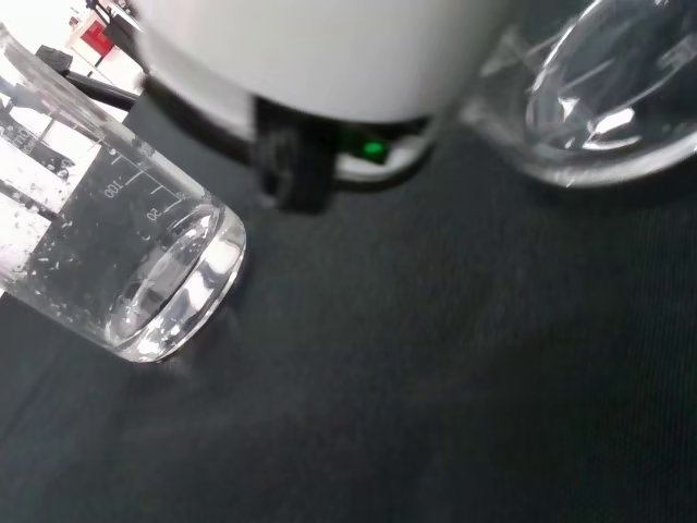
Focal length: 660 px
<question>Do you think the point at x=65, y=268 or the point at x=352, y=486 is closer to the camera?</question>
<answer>the point at x=352, y=486</answer>
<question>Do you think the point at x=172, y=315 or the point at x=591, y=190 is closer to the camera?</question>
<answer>the point at x=591, y=190</answer>
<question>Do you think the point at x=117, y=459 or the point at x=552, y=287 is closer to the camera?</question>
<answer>the point at x=552, y=287</answer>
